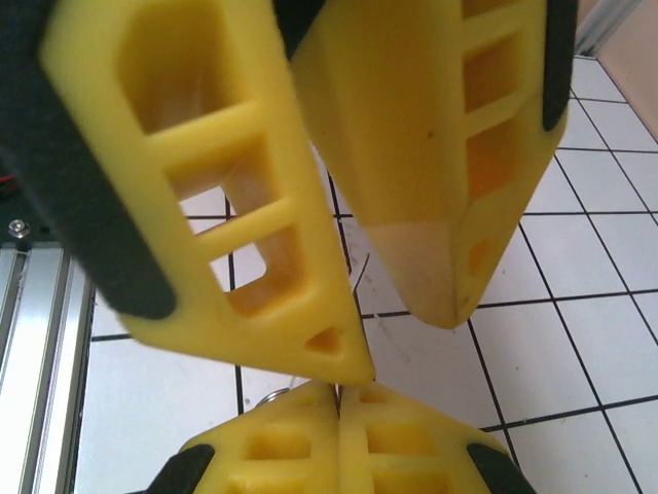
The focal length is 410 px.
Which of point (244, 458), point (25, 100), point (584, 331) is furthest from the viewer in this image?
point (584, 331)

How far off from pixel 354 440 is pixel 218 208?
31.4 centimetres

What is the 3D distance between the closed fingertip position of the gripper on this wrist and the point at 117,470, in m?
0.224

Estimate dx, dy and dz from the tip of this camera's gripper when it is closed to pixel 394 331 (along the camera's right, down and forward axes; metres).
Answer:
(0.052, 0.032, 0.242)

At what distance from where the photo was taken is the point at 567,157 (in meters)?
0.509

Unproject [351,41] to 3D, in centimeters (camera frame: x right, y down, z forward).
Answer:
(0.3, -3.1, 6.0)

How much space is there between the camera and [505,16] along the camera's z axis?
0.051 metres

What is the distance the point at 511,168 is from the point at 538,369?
1.126ft

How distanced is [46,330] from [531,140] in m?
0.317

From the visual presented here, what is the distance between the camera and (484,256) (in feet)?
0.221

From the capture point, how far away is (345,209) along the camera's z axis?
38.7 centimetres

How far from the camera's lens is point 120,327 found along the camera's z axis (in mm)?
286

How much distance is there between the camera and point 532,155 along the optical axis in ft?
0.207

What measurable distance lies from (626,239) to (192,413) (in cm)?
48.6

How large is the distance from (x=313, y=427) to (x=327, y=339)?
0.064 ft

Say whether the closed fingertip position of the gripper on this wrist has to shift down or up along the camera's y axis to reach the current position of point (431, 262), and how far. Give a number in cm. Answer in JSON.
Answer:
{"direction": "up", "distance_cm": 3.2}

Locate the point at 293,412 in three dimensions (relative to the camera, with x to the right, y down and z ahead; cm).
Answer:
(-0.6, 2.9, 7.4)

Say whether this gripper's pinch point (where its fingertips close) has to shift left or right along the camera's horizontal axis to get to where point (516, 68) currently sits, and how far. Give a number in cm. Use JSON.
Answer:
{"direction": "right", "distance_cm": 2.4}

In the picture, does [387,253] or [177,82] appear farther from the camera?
[387,253]

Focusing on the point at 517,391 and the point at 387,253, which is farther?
the point at 517,391

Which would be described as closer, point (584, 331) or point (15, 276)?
point (15, 276)

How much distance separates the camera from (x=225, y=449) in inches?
2.48

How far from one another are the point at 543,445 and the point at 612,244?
0.835 feet

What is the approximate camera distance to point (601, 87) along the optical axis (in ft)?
2.025

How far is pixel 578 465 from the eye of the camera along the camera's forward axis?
1.031ft

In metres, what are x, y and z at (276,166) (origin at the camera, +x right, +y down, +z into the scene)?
(-0.006, -0.009, 0.044)

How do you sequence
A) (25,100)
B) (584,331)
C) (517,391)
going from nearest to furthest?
(25,100) → (517,391) → (584,331)
